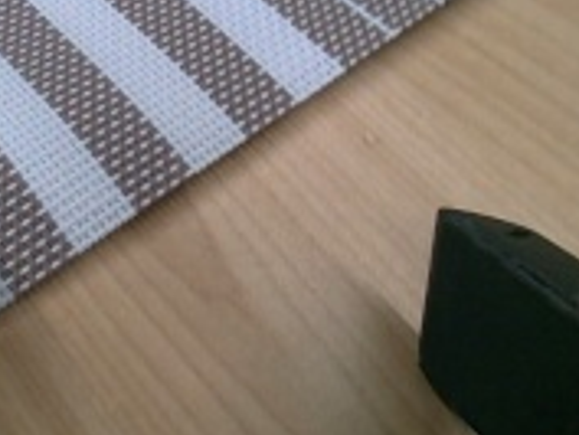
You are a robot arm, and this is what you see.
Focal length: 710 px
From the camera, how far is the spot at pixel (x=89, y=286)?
Around 10.6 cm
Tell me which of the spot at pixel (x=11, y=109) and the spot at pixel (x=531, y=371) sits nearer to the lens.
The spot at pixel (x=531, y=371)
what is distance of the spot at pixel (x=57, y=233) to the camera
Around 10.8 cm
